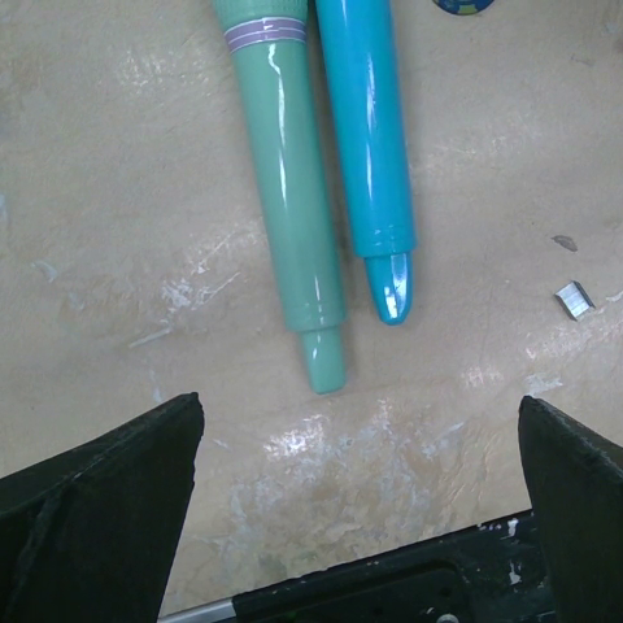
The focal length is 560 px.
Input: What advance is still needed to bring the fingertips level with the blue pen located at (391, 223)? Reply in plain English.
Output: 5.0 inches forward.
Input: How much left-right adjustment before the fingers are lined up with the blue pen? Reply in plain English.
Output: Best guess: 0.3 inches right.
